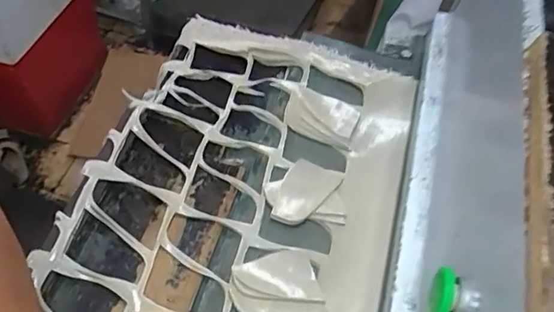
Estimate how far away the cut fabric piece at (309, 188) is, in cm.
60.4
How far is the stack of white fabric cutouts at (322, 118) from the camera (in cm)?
68.8
